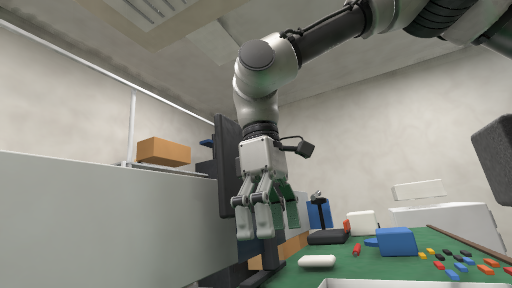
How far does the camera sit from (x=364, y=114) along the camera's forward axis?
14.700 ft

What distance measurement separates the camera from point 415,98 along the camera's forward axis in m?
4.142

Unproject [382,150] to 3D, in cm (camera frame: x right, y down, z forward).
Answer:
(236.5, 12.2, 419.7)

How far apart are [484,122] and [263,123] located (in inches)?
193.89

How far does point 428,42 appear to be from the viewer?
3732 mm

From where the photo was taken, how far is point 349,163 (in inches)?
173.41

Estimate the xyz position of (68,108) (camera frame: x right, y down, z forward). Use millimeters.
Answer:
(-2315, -438, 2772)

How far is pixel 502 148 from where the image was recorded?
1.379 metres

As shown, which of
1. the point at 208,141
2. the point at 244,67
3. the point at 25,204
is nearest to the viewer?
the point at 244,67

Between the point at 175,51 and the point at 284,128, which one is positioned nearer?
the point at 175,51

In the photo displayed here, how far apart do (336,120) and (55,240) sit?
482.1 centimetres

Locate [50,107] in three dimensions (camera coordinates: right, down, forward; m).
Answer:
(-2.386, -0.424, 2.607)

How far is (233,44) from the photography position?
10.625ft

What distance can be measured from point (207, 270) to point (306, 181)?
13.854 ft

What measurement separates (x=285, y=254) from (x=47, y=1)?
4509 millimetres

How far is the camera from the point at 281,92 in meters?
4.792

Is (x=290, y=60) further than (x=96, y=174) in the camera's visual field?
No

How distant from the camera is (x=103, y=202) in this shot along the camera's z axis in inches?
18.05

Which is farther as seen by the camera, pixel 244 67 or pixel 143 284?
pixel 143 284

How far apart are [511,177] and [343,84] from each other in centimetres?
369.9

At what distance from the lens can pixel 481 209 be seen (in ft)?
5.303

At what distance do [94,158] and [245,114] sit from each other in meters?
3.284

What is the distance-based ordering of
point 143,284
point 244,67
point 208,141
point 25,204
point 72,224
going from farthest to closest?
point 208,141
point 143,284
point 72,224
point 25,204
point 244,67
